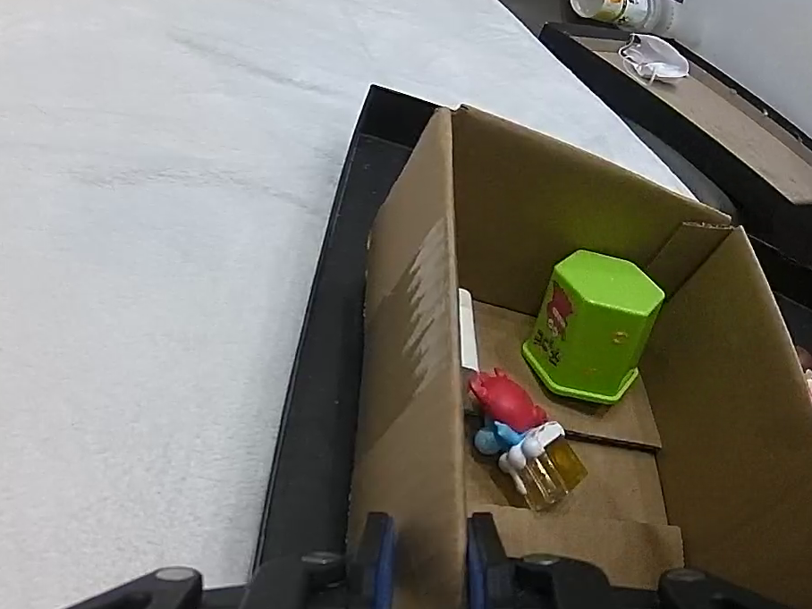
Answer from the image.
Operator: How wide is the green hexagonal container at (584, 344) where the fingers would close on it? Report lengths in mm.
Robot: 49 mm
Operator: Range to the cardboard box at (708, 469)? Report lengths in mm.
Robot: 279 mm
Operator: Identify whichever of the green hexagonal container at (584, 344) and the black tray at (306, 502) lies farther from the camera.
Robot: the green hexagonal container
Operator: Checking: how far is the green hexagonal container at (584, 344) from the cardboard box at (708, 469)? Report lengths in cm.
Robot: 8.0 cm
